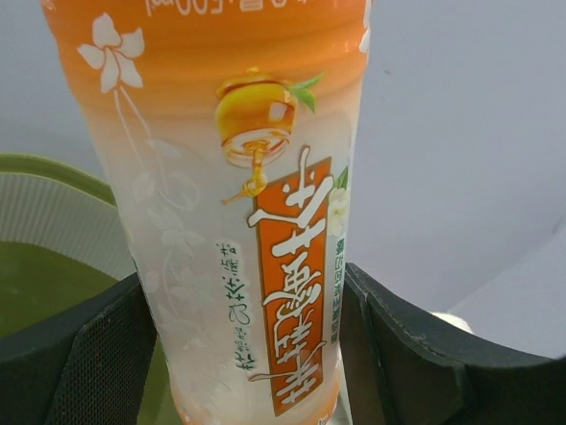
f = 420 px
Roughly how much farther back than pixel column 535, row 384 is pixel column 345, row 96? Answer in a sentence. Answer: The gap is 0.037 m.
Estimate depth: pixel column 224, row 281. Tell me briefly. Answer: Roughly 0.093 m.
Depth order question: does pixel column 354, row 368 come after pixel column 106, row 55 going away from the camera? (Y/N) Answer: Y
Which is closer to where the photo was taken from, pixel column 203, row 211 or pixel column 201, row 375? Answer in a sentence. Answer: It's pixel column 203, row 211.
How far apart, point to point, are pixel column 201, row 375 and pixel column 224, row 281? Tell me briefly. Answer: Straight line: 0.038 m.
